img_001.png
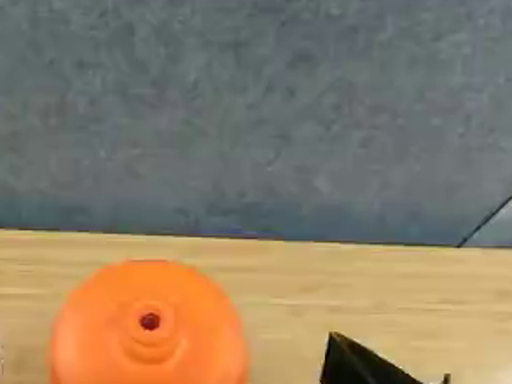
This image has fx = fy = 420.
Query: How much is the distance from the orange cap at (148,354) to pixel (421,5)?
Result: 10.9in
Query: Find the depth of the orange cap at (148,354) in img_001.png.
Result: 4.6in
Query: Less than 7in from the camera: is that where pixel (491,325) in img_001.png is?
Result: no
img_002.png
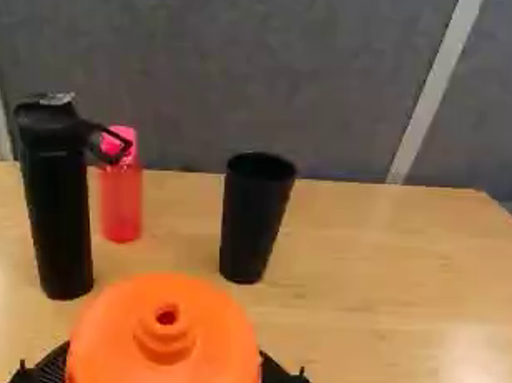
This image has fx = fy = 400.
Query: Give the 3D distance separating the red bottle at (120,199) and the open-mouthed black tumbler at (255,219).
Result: 8.6in
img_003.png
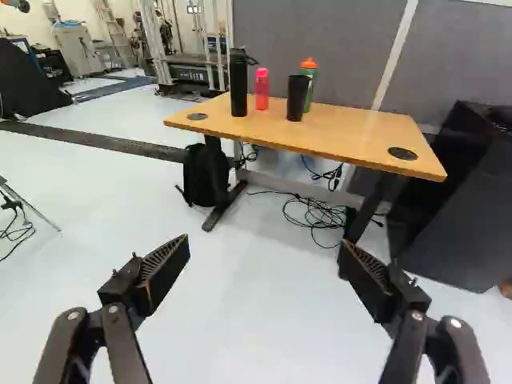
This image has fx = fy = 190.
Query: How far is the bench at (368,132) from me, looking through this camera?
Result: 31.1in
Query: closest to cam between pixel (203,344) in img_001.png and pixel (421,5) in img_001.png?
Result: pixel (203,344) in img_001.png
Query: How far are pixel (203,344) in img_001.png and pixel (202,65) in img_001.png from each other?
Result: 8.8in
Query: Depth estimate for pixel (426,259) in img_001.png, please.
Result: 17.7in
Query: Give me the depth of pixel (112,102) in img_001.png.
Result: 12.2in
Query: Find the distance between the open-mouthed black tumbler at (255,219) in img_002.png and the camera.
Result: 20.5in
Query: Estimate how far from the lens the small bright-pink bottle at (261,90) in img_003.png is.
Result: 35.7in
